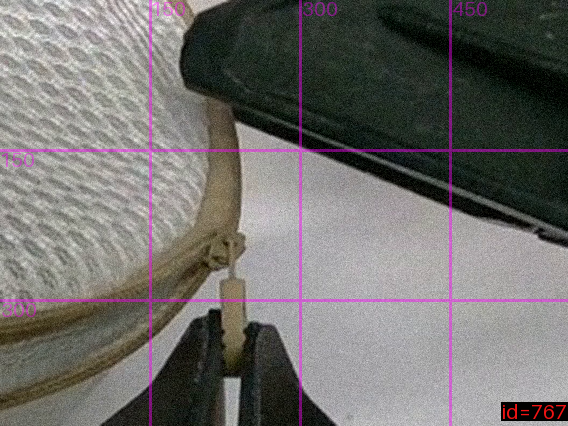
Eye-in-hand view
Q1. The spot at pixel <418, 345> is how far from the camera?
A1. 428 millimetres

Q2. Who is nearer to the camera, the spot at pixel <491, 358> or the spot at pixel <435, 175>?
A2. the spot at pixel <435, 175>

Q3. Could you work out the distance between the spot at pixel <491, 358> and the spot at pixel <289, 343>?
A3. 139 millimetres

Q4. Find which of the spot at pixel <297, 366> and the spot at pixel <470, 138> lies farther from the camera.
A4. the spot at pixel <297, 366>

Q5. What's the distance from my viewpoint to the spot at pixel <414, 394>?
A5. 416 millimetres

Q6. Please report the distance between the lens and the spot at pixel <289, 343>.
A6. 378 millimetres

